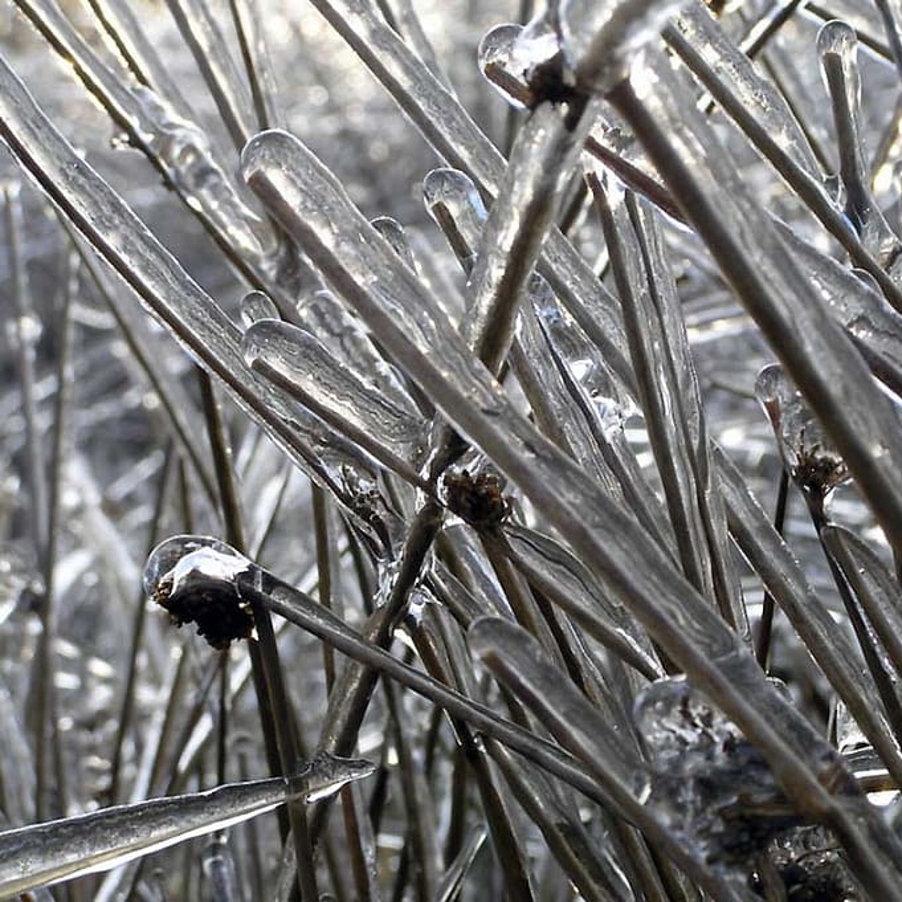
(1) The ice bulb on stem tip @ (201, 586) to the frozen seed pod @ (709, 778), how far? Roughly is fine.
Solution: It's about 2 inches.
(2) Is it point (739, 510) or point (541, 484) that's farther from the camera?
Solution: Point (739, 510) sits farther back.
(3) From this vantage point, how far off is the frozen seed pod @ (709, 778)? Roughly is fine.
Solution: Roughly 7 inches.
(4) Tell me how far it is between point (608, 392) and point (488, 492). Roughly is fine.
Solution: My estimate is 2 inches.
